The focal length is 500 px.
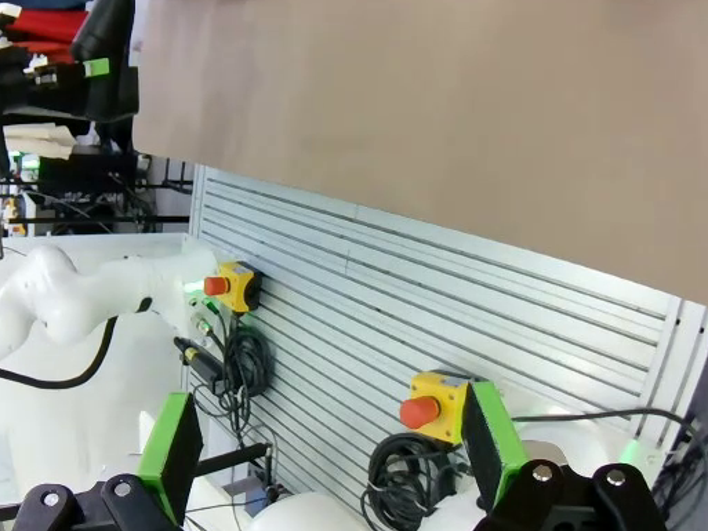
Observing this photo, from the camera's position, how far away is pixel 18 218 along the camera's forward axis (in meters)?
2.629

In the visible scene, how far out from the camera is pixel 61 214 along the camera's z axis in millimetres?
2958

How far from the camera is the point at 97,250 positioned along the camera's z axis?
1.966 metres

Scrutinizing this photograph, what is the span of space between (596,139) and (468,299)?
305 millimetres

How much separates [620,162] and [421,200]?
0.699ft

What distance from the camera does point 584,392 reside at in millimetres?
537

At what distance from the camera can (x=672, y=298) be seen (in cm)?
46.2

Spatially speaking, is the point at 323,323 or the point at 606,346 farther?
the point at 323,323

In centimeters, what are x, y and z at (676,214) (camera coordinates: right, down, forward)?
(26.0, -3.9, 34.5)

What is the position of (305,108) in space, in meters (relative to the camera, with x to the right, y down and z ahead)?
(-0.062, -0.206, 0.636)

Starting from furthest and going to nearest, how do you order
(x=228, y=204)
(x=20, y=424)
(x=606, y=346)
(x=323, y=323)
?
1. (x=20, y=424)
2. (x=228, y=204)
3. (x=323, y=323)
4. (x=606, y=346)

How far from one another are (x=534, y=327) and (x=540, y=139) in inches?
9.87

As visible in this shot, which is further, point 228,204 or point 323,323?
point 228,204

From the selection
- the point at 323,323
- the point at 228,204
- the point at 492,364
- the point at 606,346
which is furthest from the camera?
the point at 228,204

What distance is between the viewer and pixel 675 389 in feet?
1.506

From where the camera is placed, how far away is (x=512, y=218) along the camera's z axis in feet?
1.478

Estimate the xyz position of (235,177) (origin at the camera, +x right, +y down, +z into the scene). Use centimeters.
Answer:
(-24.2, -18.1, 99.9)

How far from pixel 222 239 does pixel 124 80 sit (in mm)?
454

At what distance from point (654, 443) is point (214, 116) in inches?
31.25

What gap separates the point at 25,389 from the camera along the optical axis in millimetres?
1731

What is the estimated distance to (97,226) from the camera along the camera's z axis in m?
3.129

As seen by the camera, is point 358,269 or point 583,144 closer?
point 583,144

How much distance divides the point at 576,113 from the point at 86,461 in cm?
239.3
